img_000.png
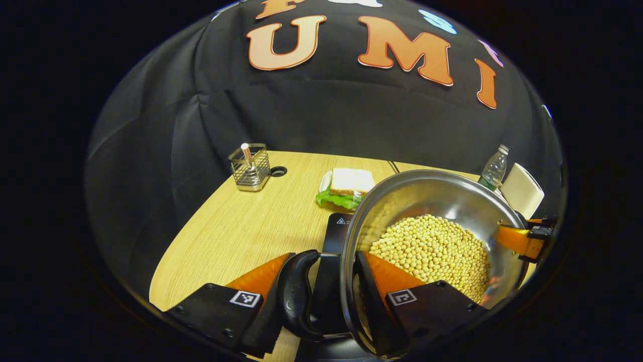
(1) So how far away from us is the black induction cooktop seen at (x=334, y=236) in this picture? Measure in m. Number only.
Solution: 0.209
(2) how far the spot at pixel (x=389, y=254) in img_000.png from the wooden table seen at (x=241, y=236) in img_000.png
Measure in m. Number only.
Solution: 0.234
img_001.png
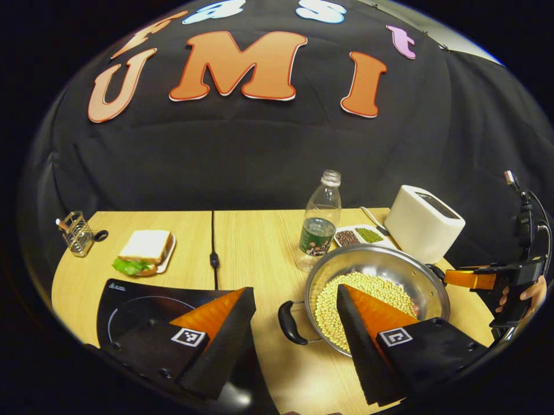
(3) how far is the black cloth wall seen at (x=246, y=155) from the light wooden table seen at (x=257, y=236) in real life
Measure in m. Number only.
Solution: 0.244
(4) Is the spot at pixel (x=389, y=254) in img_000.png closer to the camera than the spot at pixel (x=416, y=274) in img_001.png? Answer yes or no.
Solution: Yes.
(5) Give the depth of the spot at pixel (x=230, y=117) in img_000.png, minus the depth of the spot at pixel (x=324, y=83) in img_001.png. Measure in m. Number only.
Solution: 0.132
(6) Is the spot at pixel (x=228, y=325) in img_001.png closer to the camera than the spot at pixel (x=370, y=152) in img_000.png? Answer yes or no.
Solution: Yes.
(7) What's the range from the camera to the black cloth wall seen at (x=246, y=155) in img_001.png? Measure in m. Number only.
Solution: 0.472
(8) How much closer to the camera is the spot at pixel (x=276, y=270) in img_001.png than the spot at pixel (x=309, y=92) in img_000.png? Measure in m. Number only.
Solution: 0.077
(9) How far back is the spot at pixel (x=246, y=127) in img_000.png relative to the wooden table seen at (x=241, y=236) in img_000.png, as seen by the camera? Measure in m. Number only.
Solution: 0.324
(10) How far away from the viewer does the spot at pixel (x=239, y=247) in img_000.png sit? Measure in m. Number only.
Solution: 0.219
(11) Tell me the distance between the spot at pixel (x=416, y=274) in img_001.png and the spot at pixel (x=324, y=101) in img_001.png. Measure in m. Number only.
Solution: 0.525
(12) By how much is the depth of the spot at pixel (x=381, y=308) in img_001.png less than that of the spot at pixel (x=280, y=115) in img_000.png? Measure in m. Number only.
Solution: 0.413
